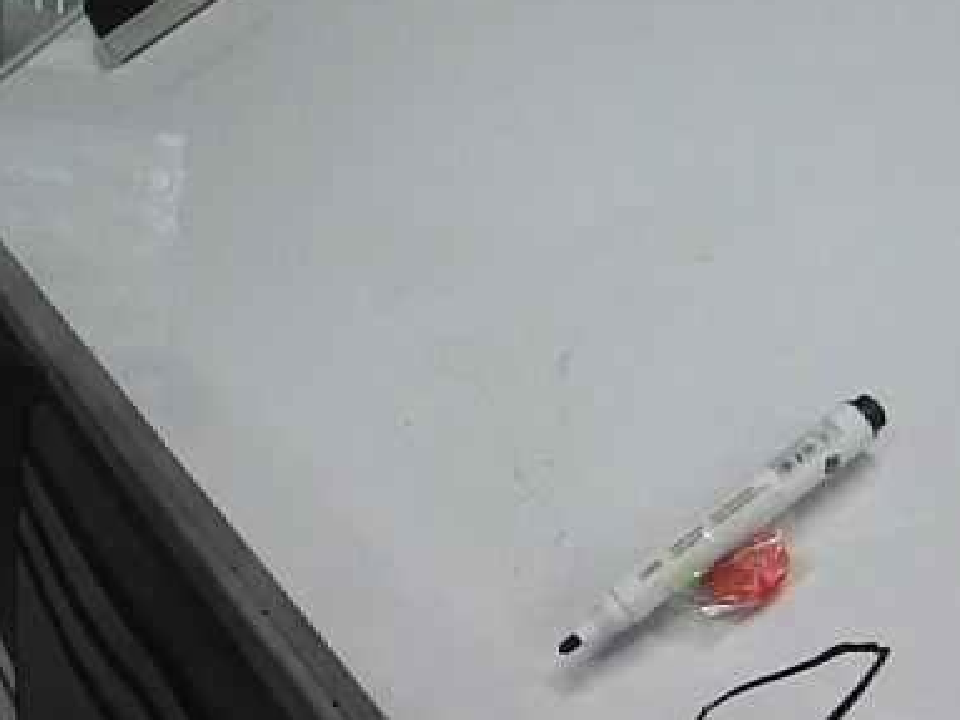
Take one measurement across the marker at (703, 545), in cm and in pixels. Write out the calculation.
Actual span ≈ 13.4 cm
Opposite edges: (567, 654), (879, 406)
Span in pixels = √((879 - 567)² + (654 - 406)²) = 399 px
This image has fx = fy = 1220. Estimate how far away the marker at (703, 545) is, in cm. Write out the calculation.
Depth = focal length · actual span / span in pixels = 1220 · 13.4 / 399 = 41.0 cm
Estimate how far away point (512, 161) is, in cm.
59.2
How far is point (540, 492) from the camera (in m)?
0.464
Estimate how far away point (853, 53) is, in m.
0.529
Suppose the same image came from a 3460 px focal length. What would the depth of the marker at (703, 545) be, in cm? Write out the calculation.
Depth = focal length · actual span / span in pixels = 3460 · 13.4 / 399 = 116.2 cm
